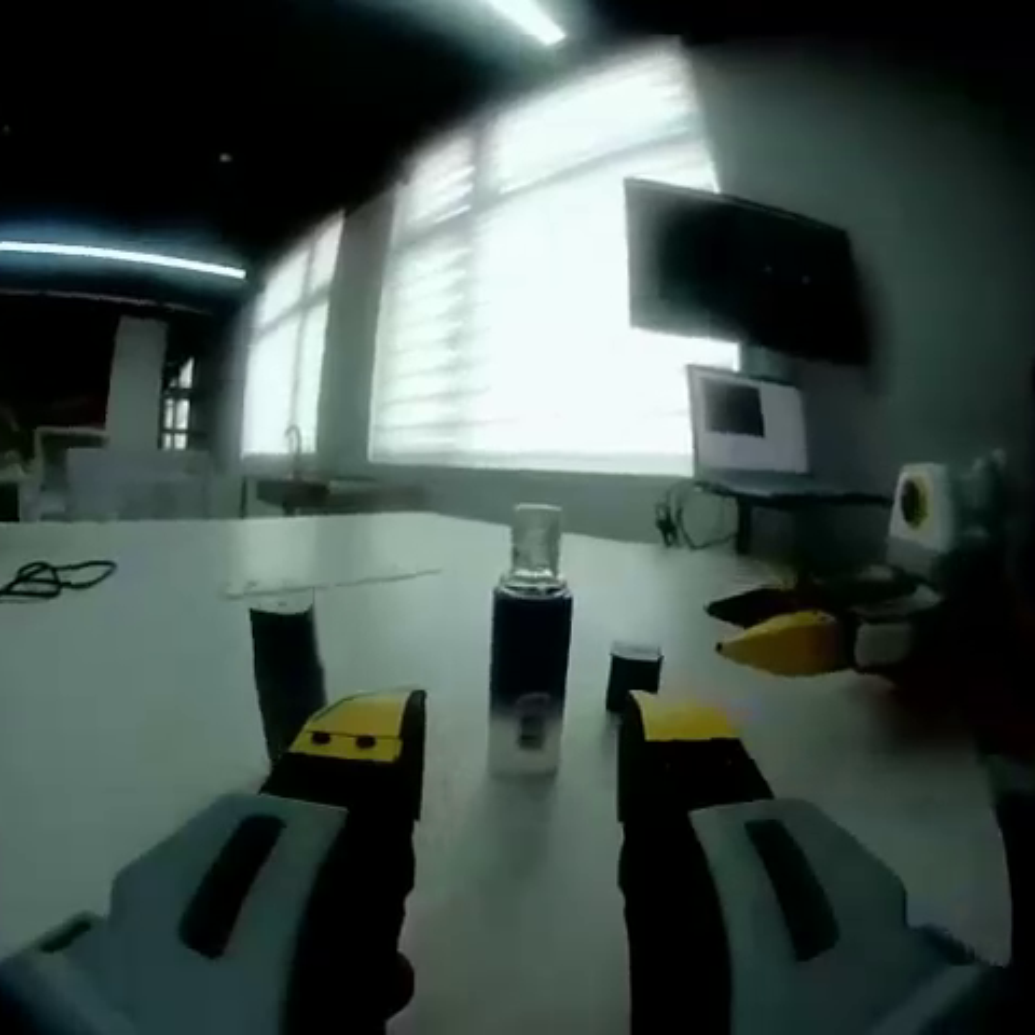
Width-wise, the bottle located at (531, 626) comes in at 2.9 centimeters.
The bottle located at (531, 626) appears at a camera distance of 16.2 centimeters.
